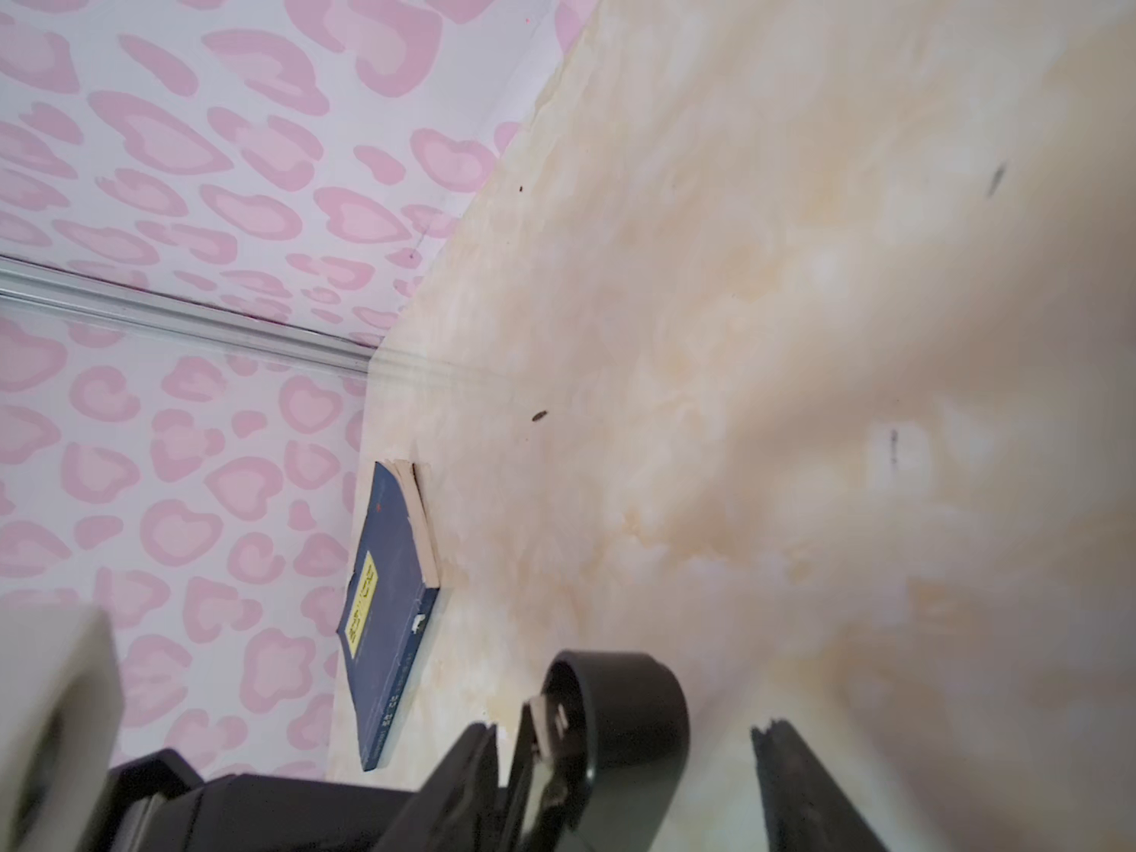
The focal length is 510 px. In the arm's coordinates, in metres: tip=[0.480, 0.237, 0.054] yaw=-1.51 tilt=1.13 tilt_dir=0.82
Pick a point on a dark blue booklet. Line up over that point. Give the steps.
Dark blue booklet: at (396, 573)
Where the gripper would land: (617, 751)
Error right in the picture ~ -0.315 m
Error up in the picture ~ 0.043 m
Picture right, in the arm's axes = (cos(yaw), sin(yaw)) = (cos(-1.51), sin(-1.51)) = (0.061, -0.998)
Picture up, in the arm's axes = (-sin(yaw), cos(yaw)) = (0.998, 0.061)
Move = error right * picture right + error up * picture up = -0.315 * (0.061, -0.998) + 0.043 * (0.998, 0.061) = (0.024, 0.317) m
Target = tip + move = (0.480, 0.237) + (0.024, 0.317) = (0.504, 0.554) m
Length of the move = sqrt(0.024**2 + 0.317**2) = 0.318 m
Lined up before the move (within 0.02 m)? 0.318 >= 0.02, so no
